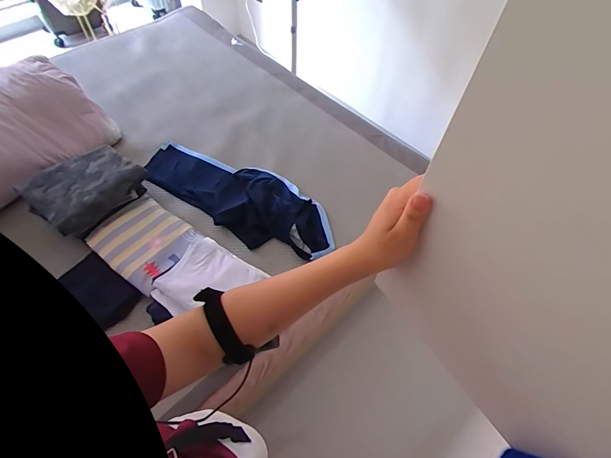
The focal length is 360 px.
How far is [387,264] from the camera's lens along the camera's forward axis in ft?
1.146

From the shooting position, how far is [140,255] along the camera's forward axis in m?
1.091

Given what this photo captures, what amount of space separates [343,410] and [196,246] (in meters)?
1.714

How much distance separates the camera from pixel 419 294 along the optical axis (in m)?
2.166

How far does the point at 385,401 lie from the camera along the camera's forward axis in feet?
7.100

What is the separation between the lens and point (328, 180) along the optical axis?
1678mm

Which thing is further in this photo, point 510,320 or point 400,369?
point 400,369

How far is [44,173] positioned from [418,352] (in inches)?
81.04

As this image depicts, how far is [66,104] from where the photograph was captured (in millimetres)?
1353

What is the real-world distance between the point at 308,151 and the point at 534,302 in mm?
1482

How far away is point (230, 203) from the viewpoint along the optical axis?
1222mm

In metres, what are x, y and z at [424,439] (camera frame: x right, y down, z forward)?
(0.662, 1.174, 1.982)

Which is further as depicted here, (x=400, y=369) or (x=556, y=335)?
(x=400, y=369)

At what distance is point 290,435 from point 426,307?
3.970 ft

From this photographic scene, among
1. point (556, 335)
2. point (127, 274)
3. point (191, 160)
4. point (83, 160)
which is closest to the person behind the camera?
point (127, 274)

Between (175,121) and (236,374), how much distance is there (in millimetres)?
1088

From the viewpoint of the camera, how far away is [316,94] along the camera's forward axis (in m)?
1.664

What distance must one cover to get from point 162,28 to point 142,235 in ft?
4.585

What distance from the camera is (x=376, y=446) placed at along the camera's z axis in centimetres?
208.5

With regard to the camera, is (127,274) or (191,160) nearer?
(127,274)

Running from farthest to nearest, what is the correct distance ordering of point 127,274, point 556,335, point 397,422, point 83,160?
point 397,422 > point 556,335 > point 83,160 > point 127,274

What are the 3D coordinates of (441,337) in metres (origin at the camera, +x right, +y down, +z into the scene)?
(0.807, 0.644, 2.112)

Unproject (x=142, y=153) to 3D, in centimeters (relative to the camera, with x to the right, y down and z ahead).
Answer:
(-66.3, -30.7, 144.3)
